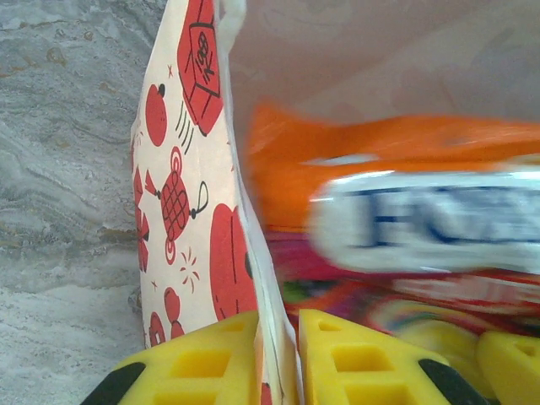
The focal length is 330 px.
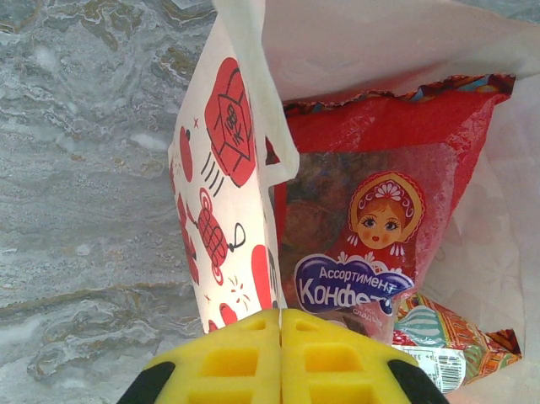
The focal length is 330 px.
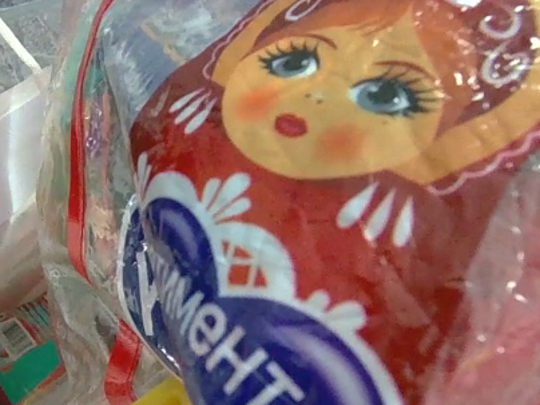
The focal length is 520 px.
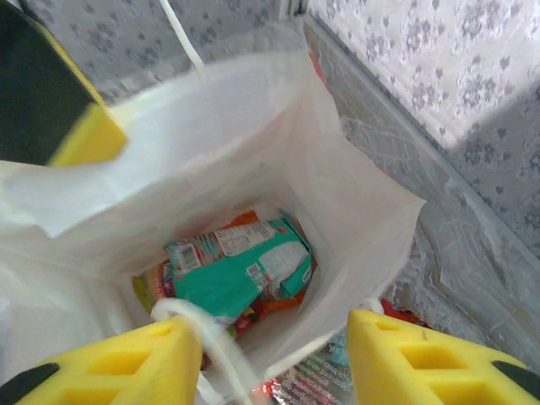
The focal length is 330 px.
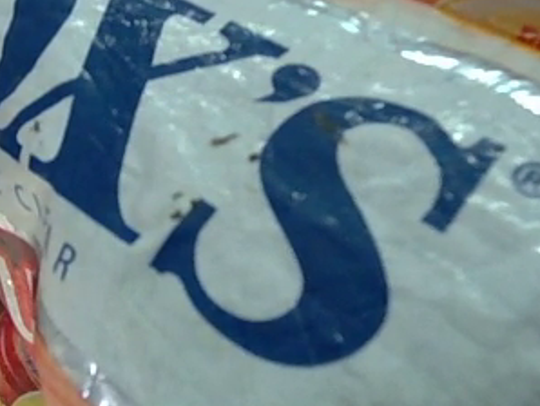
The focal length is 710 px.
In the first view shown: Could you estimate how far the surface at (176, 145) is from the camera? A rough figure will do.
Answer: 7 in
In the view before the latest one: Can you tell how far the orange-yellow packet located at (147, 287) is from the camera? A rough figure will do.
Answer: 14 in
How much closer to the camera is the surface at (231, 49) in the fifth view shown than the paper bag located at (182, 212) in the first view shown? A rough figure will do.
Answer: 4 in
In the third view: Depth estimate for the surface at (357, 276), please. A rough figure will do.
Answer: 2 in
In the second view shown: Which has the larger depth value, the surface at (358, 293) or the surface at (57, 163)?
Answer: the surface at (57, 163)
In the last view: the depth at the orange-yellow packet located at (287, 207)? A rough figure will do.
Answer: 2 in
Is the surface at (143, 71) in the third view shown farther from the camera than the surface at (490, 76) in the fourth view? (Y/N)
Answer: N
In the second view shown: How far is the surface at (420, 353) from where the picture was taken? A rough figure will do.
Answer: 7 in
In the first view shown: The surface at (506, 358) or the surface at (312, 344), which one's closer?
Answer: the surface at (312, 344)
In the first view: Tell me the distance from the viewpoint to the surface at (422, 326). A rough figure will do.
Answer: 5 in
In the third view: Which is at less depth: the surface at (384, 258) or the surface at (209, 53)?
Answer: the surface at (384, 258)
